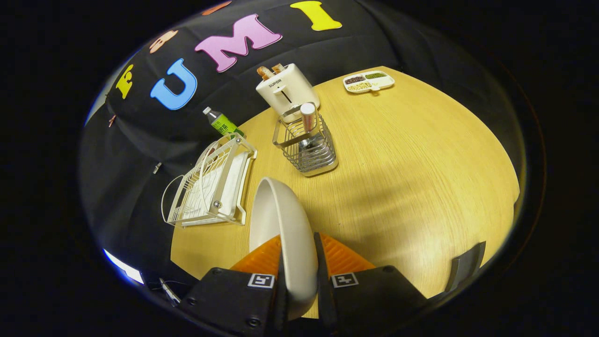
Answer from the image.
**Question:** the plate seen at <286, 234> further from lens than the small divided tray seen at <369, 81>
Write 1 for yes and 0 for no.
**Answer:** 0

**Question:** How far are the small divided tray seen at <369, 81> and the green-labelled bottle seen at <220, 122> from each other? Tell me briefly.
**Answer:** Around 50.2 cm.

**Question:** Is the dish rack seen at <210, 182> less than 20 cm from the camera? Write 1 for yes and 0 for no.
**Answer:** 0

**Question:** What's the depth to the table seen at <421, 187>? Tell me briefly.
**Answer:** It's roughly 16.6 cm from the lens.

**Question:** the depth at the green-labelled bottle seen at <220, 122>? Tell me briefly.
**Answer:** 45.3 cm or so.

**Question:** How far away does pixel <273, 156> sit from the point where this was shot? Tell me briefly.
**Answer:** 38.0 cm, roughly.

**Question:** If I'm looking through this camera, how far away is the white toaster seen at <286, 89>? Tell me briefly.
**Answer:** About 32.1 cm.

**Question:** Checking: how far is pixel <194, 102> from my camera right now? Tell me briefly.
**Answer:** It's roughly 57.8 cm from the lens.

